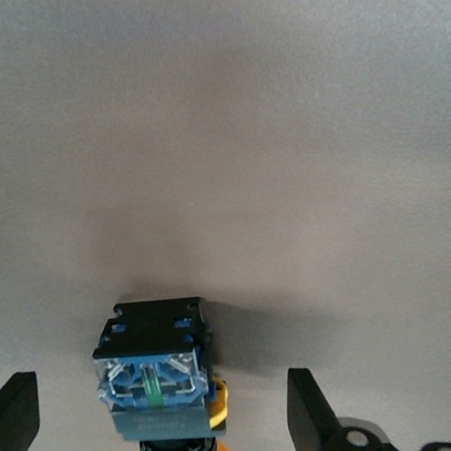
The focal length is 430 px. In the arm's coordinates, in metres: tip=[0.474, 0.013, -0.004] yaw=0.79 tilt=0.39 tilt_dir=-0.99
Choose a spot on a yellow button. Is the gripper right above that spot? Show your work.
Yellow button: pixel (155, 373)
Going straight down, the gripper lands at: (164, 380)
Gap right in the picture ≈ 0.001 m
Gap up in the picture ≈ 0.023 m
Picture right, in the arm's axes = (cos(yaw), sin(yaw)) = (cos(0.79), sin(0.79)) = (0.704, 0.710)
Picture up, in the arm's axes = (-sin(yaw), cos(yaw)) = (-0.710, 0.704)
Move = gap right × picture right + gap up × picture up = 0.001 × (0.704, 0.710) + 0.023 × (-0.710, 0.704) = (-0.016, 0.017) m
Goal = tip + move = (0.474, 0.013) + (-0.016, 0.017) = (0.458, 0.030) m
Length of the move = √((-0.016)² + 0.017²) = 0.023 m
Lined up (within 0.02 m)? 0.023 ≥ 0.02, so no
